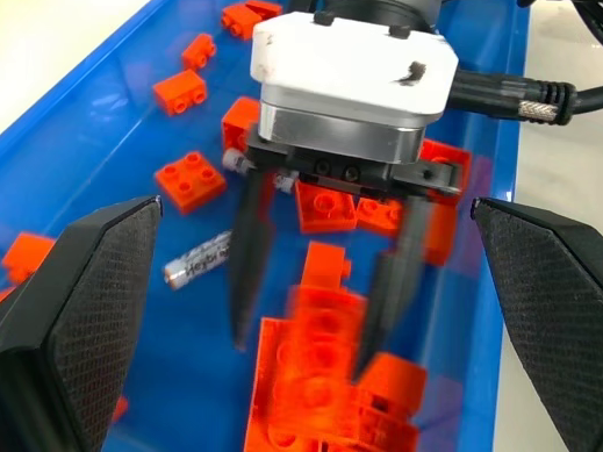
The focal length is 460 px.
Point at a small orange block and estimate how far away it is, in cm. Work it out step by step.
Location: (189, 179)
Opposite edges: (169, 196), (211, 166)
Size in pixels = √((211 - 169)² + (196 - 166)²) = 52 px
True size ≈ 2.9 cm
Depth = focal length × true size / size in pixels = 460 × 2.9 / 52 = 25.7 cm
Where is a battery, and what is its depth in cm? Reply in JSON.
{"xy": [205, 257], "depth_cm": 23.1}
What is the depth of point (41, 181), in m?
0.236
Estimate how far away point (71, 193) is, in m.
0.259
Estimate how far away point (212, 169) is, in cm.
26.6
